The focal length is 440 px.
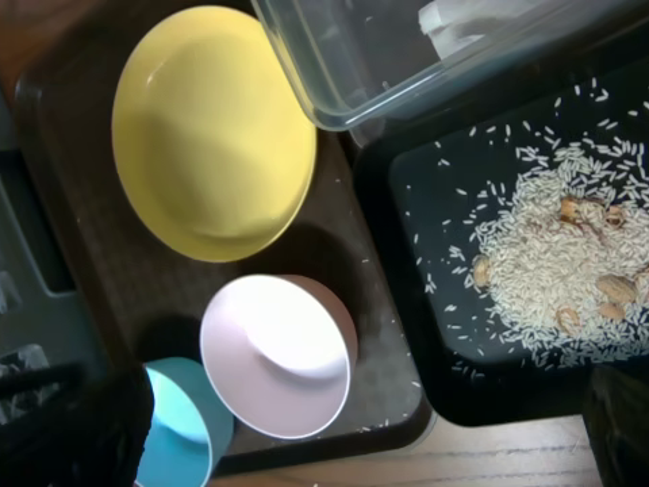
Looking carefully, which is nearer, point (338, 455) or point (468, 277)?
point (468, 277)

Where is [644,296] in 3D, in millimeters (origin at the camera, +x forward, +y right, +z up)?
(240, 188, -31)

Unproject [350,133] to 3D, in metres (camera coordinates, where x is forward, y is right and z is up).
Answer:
(0.295, 0.018, 0.074)

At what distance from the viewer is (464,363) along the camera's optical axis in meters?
0.30

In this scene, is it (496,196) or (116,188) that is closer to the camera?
(496,196)

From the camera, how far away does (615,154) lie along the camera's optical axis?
0.23 metres

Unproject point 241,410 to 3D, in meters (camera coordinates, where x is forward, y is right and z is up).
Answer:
(0.334, -0.061, -0.125)

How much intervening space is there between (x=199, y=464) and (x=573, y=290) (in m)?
0.34

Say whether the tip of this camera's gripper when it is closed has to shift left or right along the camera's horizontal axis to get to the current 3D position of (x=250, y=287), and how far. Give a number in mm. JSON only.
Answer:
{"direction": "left", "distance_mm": 62}

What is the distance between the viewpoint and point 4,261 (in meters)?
0.41

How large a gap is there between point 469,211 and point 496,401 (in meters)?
0.13

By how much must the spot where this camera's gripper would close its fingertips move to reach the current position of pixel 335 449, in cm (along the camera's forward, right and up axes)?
(25.7, 0.2, -13.1)

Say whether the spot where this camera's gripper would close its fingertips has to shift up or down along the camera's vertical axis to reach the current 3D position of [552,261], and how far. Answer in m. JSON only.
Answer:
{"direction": "up", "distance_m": 0.023}

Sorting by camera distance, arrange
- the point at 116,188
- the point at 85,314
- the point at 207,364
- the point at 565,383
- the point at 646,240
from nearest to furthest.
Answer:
the point at 646,240 < the point at 565,383 < the point at 207,364 < the point at 116,188 < the point at 85,314

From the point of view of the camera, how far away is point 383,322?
1.043 ft

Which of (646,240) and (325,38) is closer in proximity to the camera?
(646,240)

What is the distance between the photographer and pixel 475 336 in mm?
291

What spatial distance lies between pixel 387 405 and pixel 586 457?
13.8 cm

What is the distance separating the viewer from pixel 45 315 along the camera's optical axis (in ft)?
1.37

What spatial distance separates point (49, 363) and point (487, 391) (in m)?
0.37

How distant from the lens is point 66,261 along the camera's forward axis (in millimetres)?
443

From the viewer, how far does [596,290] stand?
0.25 metres

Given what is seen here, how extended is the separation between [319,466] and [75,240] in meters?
0.31

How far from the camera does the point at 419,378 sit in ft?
0.99

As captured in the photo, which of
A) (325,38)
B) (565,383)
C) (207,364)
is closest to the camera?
(565,383)

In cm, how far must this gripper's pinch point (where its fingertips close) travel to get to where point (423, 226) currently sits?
21.2

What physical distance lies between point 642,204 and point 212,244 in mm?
301
